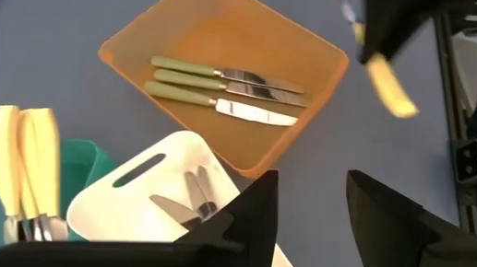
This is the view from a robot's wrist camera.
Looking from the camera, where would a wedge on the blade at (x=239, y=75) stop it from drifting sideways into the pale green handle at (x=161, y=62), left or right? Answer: left
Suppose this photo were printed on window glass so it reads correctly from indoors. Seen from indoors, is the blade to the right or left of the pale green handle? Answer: right
